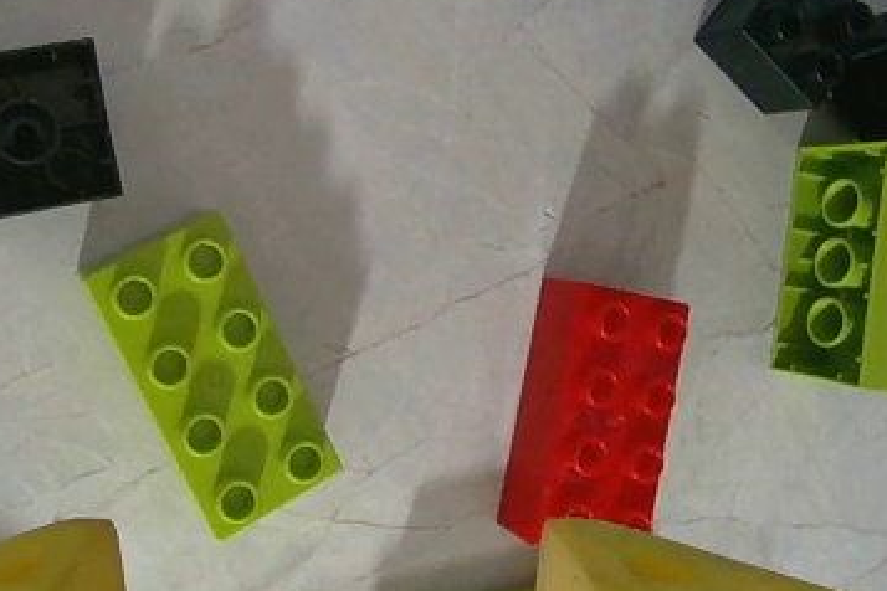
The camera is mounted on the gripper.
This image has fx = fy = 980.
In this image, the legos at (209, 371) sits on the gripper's left.
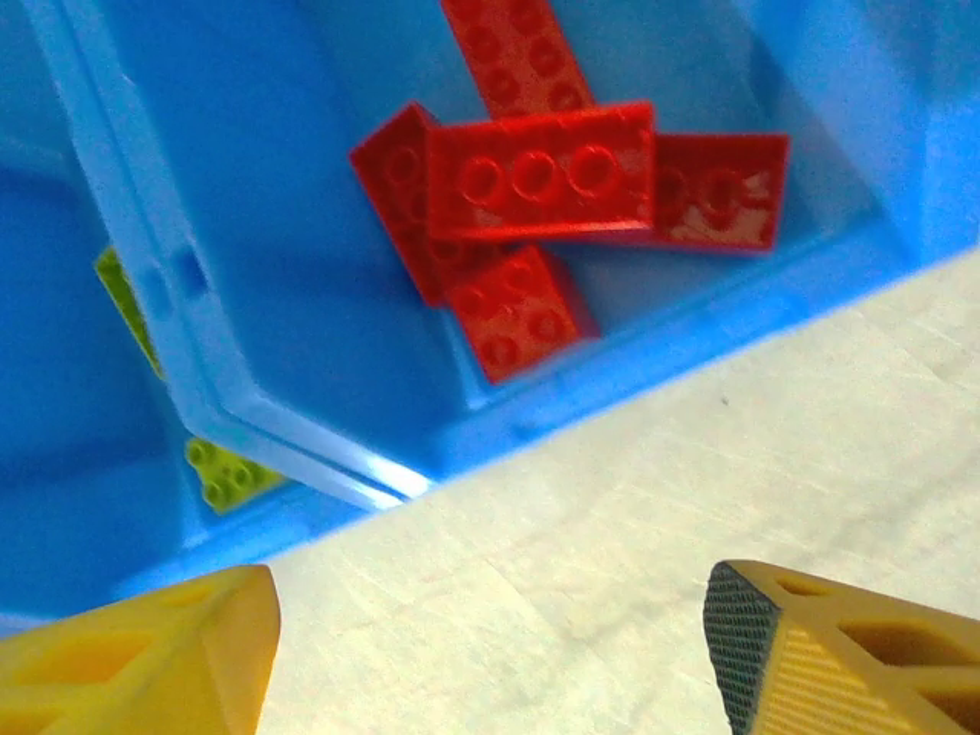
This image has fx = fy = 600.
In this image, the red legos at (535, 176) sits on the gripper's right.
